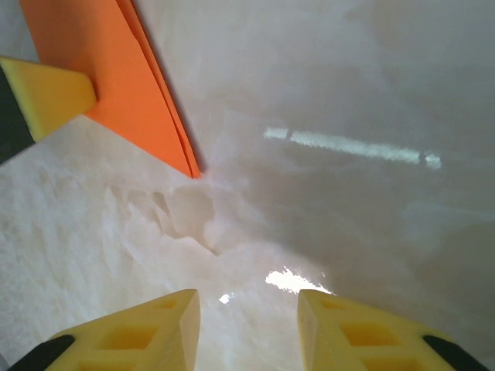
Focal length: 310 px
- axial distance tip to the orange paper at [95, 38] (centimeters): 9.8
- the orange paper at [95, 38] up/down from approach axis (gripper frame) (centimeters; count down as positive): -7.5
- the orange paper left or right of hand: left
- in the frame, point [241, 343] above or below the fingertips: below
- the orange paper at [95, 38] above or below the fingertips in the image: above
